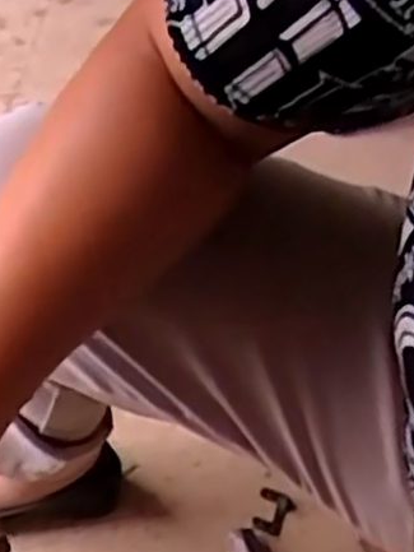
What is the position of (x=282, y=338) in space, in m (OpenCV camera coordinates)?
(0.039, 0.033, 0.471)

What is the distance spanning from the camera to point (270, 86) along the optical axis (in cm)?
35.3

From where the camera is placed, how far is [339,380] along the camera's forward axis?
48.6cm

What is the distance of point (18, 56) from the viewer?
126.4 centimetres

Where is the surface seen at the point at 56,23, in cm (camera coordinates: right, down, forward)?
(-22.9, -38.3, 132.0)

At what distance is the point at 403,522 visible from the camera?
50.6 cm

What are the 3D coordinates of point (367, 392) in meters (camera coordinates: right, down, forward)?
(0.086, 0.063, 0.490)

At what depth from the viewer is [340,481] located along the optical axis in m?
0.51

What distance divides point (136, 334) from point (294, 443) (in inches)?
4.71

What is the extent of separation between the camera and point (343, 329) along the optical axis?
0.48 m

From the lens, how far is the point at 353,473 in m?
0.50

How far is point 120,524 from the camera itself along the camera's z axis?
842 millimetres

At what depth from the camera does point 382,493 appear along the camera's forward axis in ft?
1.65
